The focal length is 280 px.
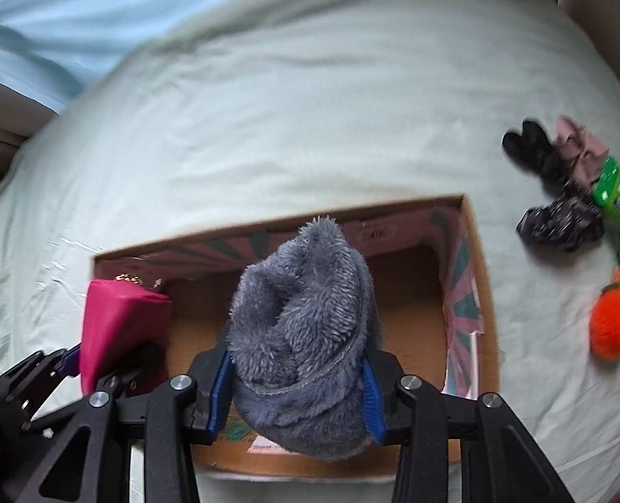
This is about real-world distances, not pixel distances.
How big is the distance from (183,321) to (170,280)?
0.045 m

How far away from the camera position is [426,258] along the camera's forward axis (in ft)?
0.748

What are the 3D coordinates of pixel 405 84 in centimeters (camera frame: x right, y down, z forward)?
(11.2, -19.0, 27.0)

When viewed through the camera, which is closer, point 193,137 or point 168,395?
point 168,395

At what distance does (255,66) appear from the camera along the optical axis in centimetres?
32.5

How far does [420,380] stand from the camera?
0.248 ft

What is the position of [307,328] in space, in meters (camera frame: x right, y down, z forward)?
(-0.001, 0.025, 0.091)

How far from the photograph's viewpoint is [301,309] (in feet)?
0.313

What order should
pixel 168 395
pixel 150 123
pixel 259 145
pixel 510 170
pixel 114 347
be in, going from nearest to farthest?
pixel 168 395
pixel 114 347
pixel 510 170
pixel 259 145
pixel 150 123

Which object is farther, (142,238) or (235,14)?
(235,14)

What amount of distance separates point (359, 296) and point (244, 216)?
0.205 m

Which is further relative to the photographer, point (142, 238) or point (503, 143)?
point (142, 238)

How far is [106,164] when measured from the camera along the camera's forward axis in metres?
0.363

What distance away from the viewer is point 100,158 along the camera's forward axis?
0.373 m

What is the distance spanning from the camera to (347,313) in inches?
3.58

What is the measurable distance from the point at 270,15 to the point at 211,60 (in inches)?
4.83

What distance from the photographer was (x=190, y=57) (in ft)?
1.202

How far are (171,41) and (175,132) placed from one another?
0.246 m

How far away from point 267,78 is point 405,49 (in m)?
0.185

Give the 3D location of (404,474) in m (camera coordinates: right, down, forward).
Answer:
(0.022, 0.050, 0.046)

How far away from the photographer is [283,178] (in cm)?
27.7

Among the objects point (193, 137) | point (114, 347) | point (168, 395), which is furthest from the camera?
point (193, 137)

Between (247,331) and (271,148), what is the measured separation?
238 millimetres
